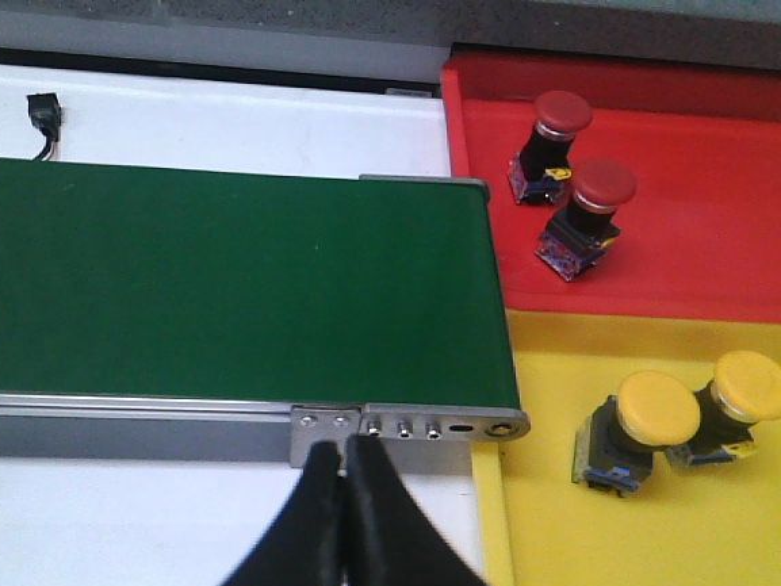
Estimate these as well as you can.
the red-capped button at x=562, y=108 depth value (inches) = 17.1
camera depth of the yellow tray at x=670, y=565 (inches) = 13.5
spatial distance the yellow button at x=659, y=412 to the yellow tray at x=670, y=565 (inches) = 3.7
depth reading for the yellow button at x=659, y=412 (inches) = 12.2
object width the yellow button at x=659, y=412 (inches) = 1.4
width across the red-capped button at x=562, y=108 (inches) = 1.4
